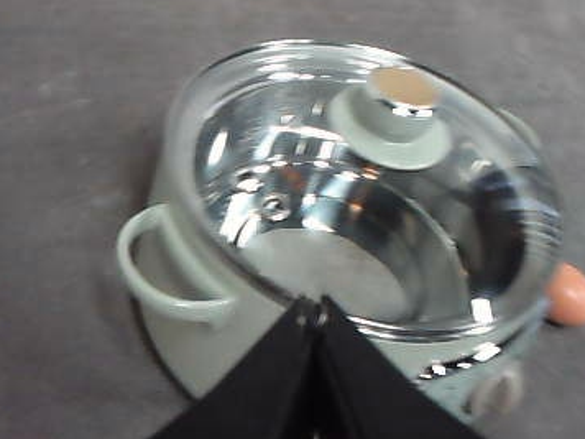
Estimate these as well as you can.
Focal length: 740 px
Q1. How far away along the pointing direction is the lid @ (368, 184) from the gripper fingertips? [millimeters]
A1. 377 mm

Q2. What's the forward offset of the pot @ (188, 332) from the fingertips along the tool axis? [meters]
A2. 0.219 m

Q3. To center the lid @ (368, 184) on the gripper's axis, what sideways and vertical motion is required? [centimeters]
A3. 4.0 cm right / 12.3 cm down

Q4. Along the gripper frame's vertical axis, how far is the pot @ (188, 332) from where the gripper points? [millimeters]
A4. 143 mm down

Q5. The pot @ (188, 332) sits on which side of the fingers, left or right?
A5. left

